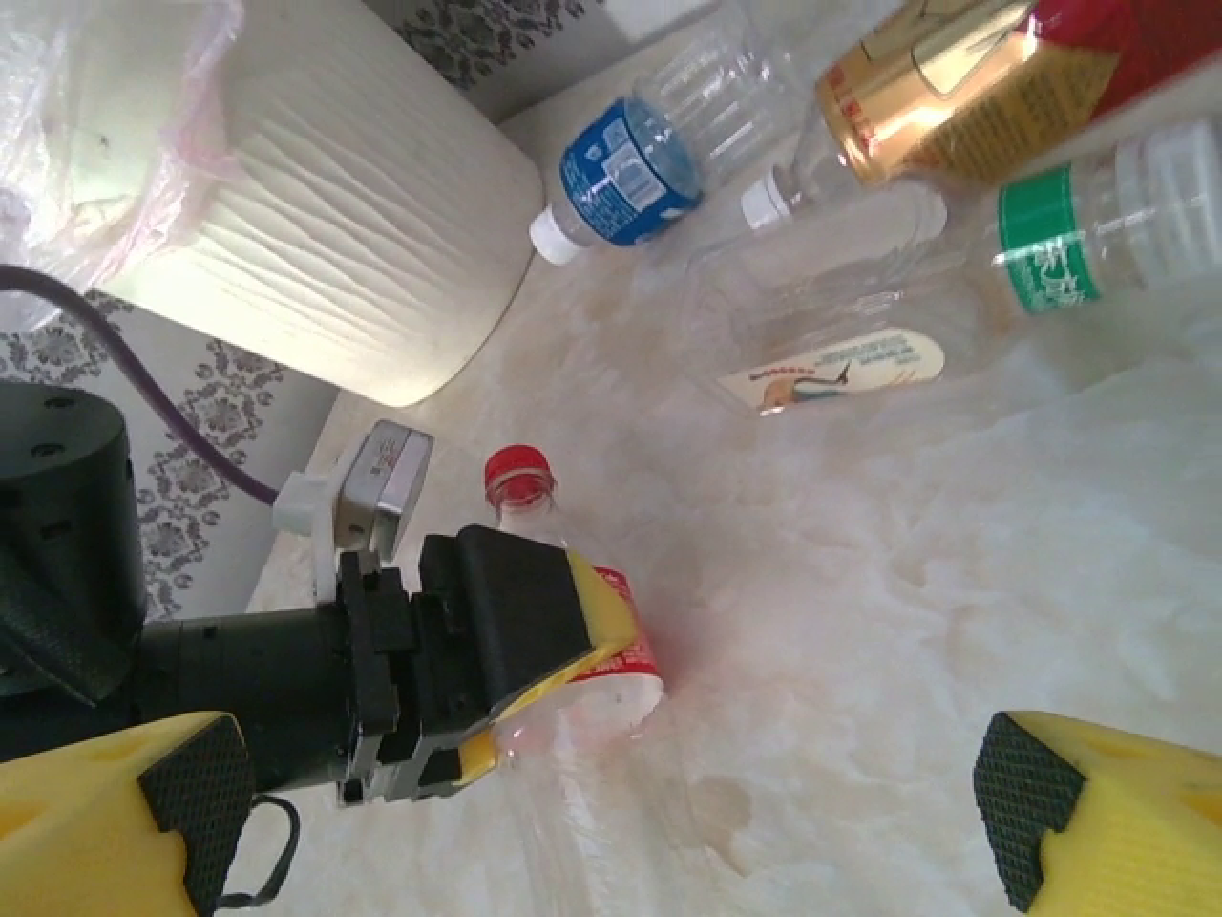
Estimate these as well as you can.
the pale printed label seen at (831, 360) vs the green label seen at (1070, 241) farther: The pale printed label
